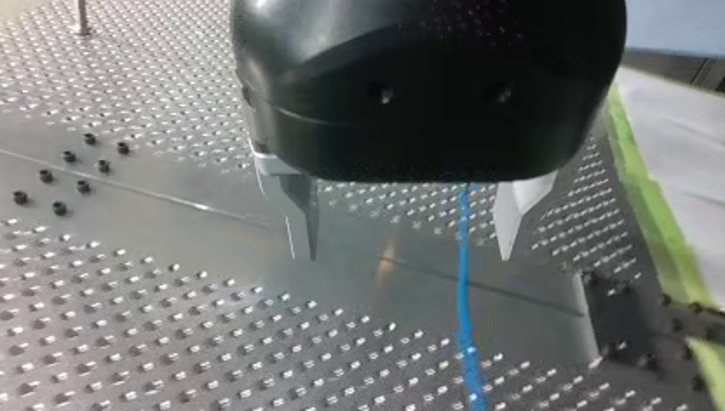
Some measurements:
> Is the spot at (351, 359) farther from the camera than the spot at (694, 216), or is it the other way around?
spot at (694, 216)
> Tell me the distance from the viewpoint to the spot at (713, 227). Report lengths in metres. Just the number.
0.589
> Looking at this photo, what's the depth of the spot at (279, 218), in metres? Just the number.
0.442
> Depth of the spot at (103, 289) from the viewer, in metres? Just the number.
0.353
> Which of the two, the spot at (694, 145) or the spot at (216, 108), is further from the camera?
spot at (694, 145)
